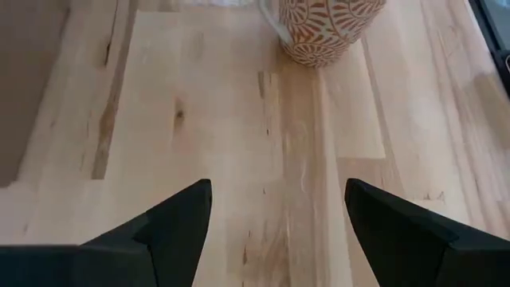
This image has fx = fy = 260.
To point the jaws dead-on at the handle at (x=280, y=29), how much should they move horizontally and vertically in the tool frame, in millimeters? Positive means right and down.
(9, -74)
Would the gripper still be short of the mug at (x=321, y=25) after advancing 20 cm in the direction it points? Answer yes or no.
no
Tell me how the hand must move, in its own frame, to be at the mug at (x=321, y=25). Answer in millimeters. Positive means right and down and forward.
(36, -74, 106)
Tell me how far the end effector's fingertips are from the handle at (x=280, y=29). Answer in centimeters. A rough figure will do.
16
